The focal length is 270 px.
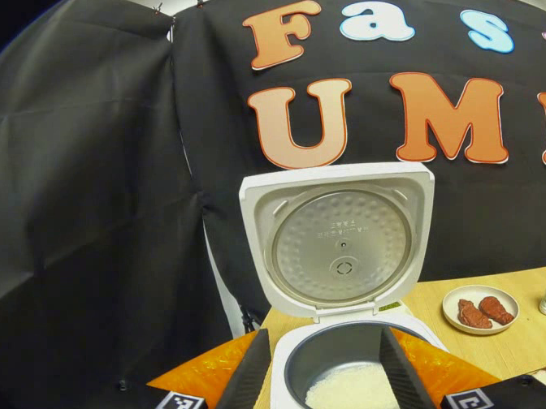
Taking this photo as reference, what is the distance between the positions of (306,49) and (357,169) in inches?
26.74

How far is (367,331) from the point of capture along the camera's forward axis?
348 millimetres

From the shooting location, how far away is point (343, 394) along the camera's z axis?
0.292 meters

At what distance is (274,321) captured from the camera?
2.110 feet

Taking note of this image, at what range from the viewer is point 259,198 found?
1.016 feet

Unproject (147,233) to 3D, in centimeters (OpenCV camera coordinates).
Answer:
(-39.5, 9.0, 73.9)

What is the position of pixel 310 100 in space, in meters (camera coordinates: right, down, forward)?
(0.106, -0.379, 0.761)

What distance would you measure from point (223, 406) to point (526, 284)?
87.2 centimetres

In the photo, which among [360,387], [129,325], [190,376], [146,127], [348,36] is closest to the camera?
[190,376]

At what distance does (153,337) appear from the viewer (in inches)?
25.21

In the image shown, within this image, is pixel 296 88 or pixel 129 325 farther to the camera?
pixel 296 88

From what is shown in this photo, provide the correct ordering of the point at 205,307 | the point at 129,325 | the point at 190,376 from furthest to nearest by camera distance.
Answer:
the point at 205,307
the point at 129,325
the point at 190,376

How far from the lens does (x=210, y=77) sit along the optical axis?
0.883 m

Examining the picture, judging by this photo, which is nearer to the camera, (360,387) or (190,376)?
(190,376)

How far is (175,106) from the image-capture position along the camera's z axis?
914 millimetres

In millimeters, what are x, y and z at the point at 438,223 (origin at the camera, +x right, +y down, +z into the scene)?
(498, 57, 670)

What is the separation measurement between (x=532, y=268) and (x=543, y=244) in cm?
10.7

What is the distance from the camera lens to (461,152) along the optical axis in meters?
0.595

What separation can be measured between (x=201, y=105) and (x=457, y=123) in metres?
0.881

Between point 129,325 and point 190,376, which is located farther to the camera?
point 129,325

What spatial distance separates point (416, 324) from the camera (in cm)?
31.3

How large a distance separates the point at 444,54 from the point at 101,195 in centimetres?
107.7

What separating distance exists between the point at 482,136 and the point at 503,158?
0.102m
